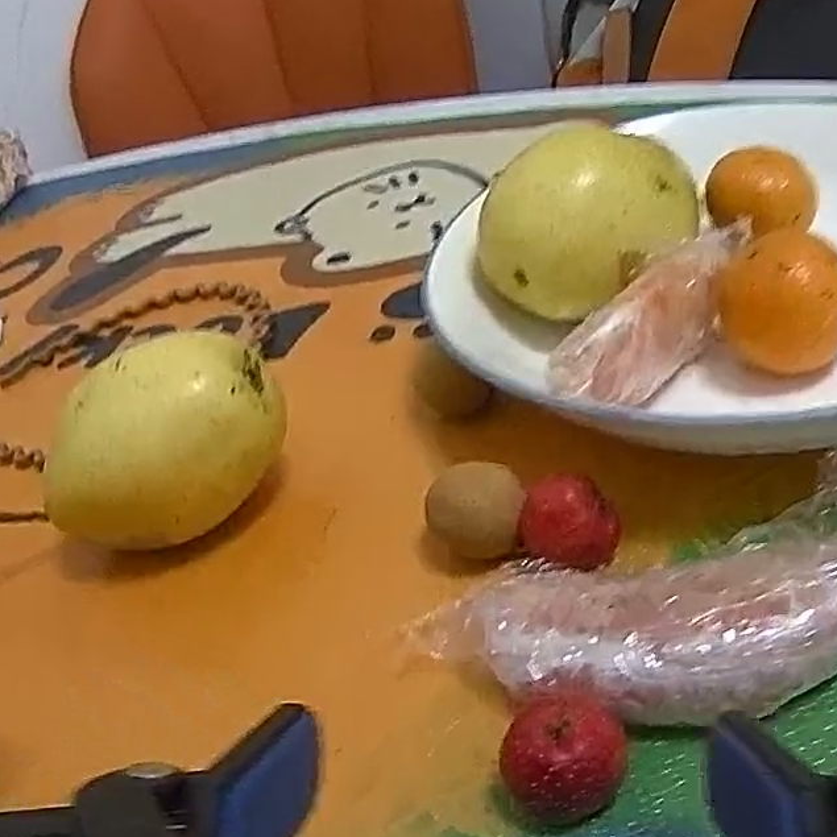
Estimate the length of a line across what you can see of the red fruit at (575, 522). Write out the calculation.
Physical span ≈ 2.5 cm
Edges: (521, 509), (619, 534)
Span in the image = √((619 - 521)² + (534 - 509)²) = 101 px
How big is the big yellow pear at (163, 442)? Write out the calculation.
Physical span ≈ 6.1 cm
Edges: (151, 336), (176, 546)
Span in the image = √((176 - 151)² + (546 - 336)²) = 211 px
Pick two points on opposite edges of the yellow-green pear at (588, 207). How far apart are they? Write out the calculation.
Physical span ≈ 7.4 cm
Edges: (485, 286), (667, 148)
Span in the image = √((667 - 485)² + (286 - 148)²) = 228 px
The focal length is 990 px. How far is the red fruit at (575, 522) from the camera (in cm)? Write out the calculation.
Depth = focal length × physical span / span in the image = 990 × 2.5 / 101 = 24.5 cm
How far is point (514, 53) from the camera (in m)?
1.116
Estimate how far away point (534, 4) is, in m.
1.070
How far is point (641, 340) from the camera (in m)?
0.254
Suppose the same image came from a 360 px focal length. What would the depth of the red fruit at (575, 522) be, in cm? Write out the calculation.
Depth = focal length × physical span / span in the image = 360 × 2.5 / 101 = 8.9 cm
